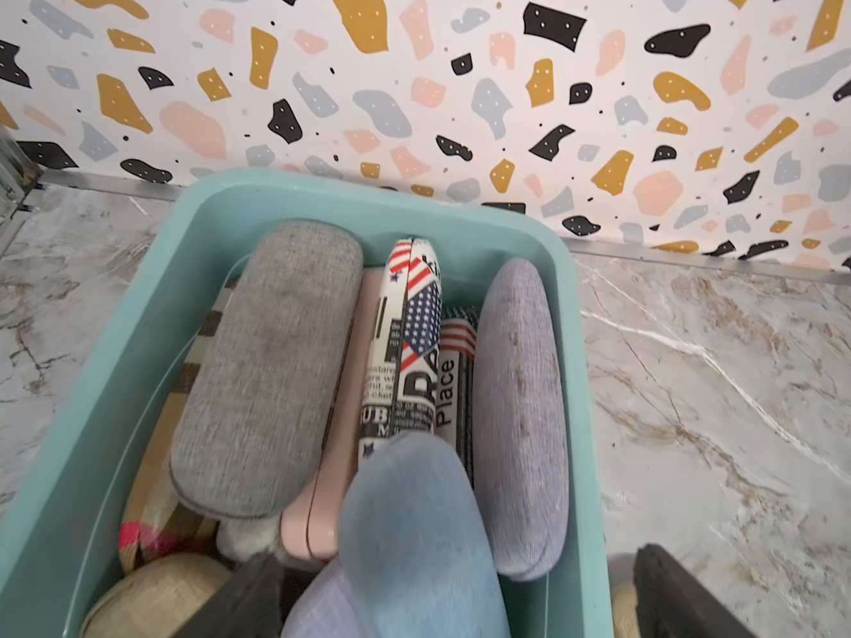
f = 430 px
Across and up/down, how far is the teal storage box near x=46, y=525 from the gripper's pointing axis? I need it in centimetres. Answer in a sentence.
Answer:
To center the teal storage box near x=46, y=525 on the tool axis, the gripper moves 15.3 centimetres to the left and 4.7 centimetres down.
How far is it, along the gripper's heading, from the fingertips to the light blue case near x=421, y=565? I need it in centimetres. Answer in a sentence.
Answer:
Depth-wise, along the approach, the light blue case near x=421, y=565 lies in front of the fingers by 4.1 centimetres.
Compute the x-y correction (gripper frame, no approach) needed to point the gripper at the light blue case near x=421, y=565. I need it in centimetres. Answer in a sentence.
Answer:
In the tool frame, pointing the fingers straight at the light blue case near x=421, y=565 calls for a shift of 1.2 centimetres to the left and 5.6 centimetres down.
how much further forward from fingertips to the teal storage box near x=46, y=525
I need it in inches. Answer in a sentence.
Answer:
Moving straight along its axis, the tool tip reaches the level of the teal storage box near x=46, y=525 after 2.0 inches.
